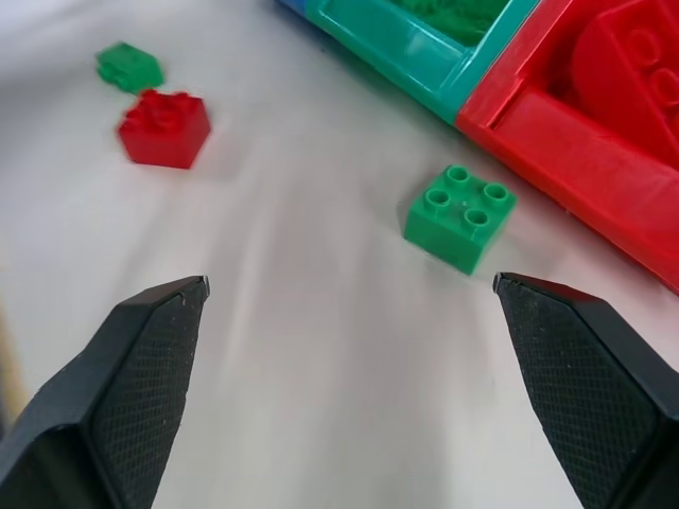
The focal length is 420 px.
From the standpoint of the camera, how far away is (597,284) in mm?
154

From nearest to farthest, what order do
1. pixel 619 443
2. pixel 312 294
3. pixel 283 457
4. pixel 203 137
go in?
pixel 619 443, pixel 283 457, pixel 312 294, pixel 203 137

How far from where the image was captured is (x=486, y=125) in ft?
0.545

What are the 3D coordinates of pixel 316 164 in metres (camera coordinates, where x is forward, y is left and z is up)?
(0.201, 0.008, 0.042)

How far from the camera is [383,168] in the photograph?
0.646 feet

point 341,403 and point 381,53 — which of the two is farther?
point 381,53

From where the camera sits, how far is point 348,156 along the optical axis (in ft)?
0.666

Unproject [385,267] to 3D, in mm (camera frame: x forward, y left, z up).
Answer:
(166, -20, -6)

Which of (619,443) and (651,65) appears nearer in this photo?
(619,443)

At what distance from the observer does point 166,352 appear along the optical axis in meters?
0.077

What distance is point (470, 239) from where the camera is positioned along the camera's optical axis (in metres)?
0.151

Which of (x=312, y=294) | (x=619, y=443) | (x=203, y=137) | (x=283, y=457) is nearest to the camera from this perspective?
(x=619, y=443)

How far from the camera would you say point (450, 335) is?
14.7cm

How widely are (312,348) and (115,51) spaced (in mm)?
206

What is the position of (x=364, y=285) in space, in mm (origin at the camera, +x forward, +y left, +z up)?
(161, -12, -13)

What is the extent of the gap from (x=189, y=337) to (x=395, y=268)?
0.094m

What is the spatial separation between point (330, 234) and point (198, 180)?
0.070m

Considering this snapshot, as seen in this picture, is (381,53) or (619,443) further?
(381,53)

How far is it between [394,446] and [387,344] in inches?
1.33

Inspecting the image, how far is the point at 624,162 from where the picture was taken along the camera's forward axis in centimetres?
14.1

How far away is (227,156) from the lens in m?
0.207

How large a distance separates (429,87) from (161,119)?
11.9cm
